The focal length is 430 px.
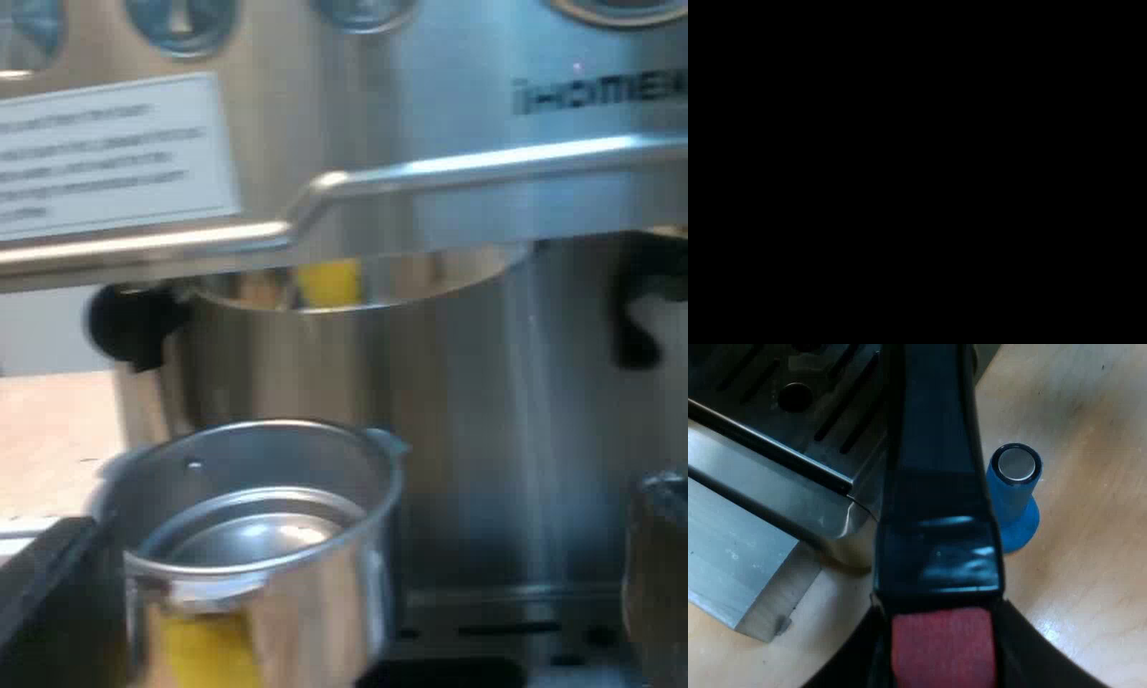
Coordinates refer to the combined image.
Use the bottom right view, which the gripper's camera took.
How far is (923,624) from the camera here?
8.4 centimetres

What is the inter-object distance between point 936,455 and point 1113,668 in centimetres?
19.9

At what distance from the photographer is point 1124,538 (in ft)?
0.890

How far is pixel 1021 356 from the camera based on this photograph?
1.064 feet

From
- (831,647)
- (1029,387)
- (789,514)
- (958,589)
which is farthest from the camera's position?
(1029,387)

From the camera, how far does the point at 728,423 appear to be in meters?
0.234

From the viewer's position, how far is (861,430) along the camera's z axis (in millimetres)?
233

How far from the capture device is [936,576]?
0.085m

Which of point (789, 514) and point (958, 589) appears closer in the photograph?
point (958, 589)

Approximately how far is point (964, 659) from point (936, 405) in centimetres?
6.0

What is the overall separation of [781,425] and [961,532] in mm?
175

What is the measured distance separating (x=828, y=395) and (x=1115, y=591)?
200 mm

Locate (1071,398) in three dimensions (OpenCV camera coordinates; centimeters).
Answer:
(10.5, -9.1, 31.0)

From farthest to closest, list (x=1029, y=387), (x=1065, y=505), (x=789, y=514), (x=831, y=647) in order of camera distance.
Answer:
(x=1029, y=387) → (x=1065, y=505) → (x=831, y=647) → (x=789, y=514)

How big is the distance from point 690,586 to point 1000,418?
0.217 metres

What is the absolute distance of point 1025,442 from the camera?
0.297 metres

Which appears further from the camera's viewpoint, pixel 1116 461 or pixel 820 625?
pixel 1116 461

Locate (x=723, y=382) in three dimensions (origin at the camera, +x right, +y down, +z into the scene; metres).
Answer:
(-0.111, -0.081, 0.244)

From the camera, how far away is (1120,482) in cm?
28.6

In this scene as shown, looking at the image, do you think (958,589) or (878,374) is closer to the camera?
(958,589)

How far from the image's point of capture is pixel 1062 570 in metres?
0.264

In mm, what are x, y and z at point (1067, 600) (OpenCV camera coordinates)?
(85, 43, 257)
